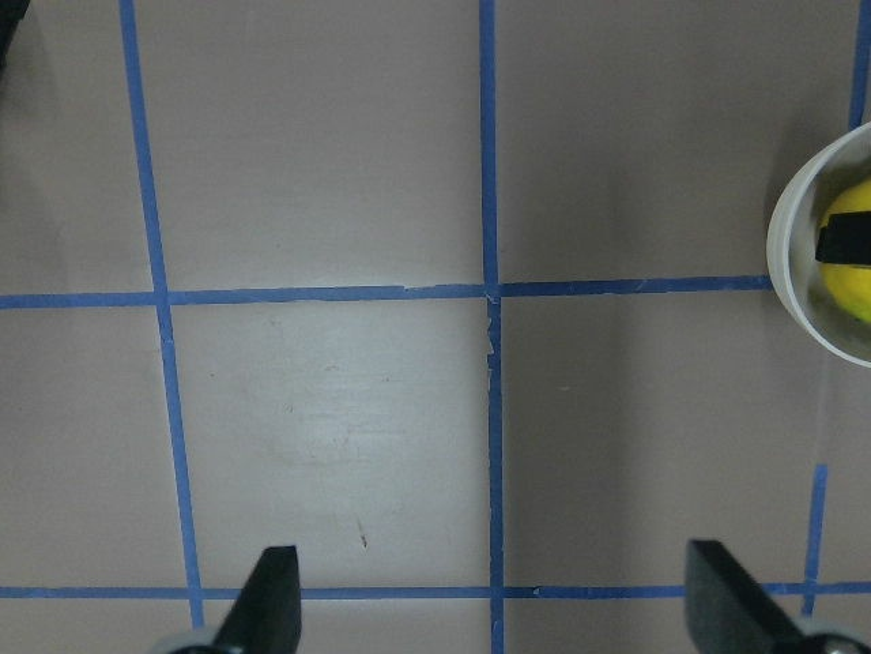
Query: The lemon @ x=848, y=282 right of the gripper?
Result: Yes.
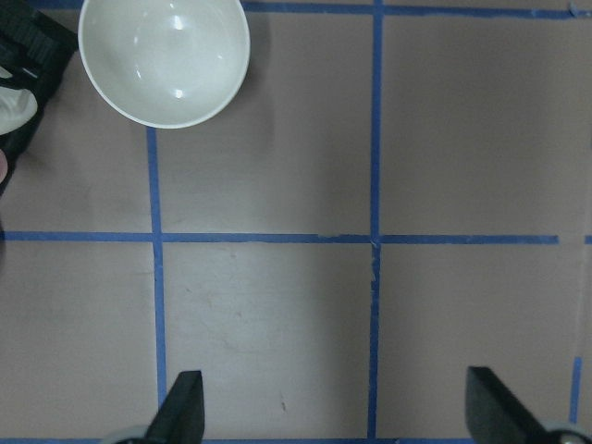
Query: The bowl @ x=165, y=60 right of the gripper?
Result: No.
